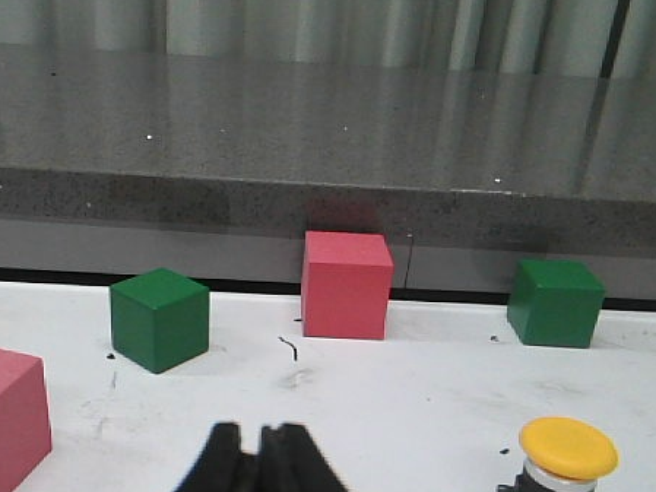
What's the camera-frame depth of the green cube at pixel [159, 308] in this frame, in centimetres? Maybe 44.6 cm.
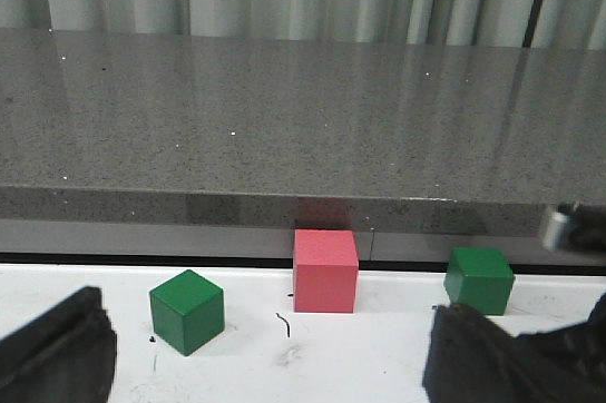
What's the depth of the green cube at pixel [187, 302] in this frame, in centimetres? Maybe 47.4 cm.
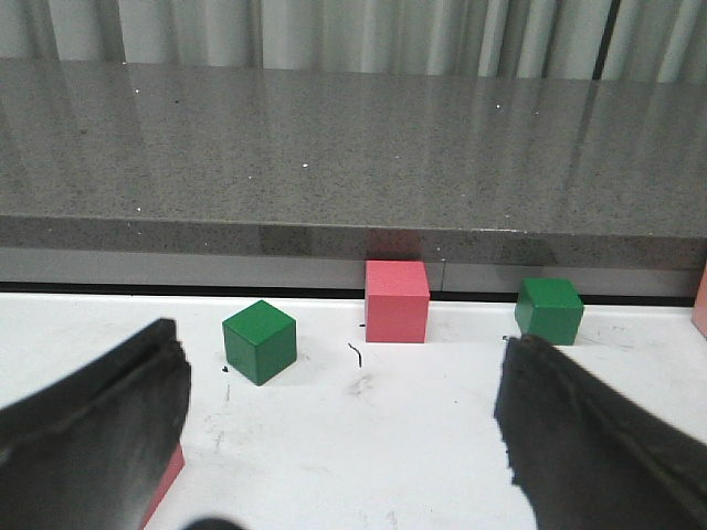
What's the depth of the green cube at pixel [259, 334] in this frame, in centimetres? Maybe 47.3 cm.
